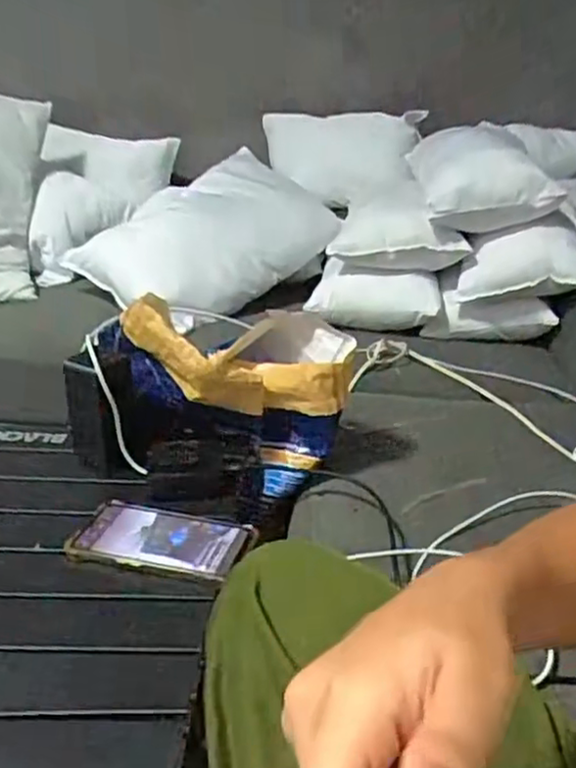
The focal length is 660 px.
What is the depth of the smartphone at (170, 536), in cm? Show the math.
Edge pixels: (81, 528), (242, 556)
True span across the line of sight ≈ 16.0 cm
Apparent span = √((242 - 81)² + (556 - 528)²) = 163 px
Distance = focal length · true span / apparent span = 660 · 16.0 / 163 = 64.8 cm
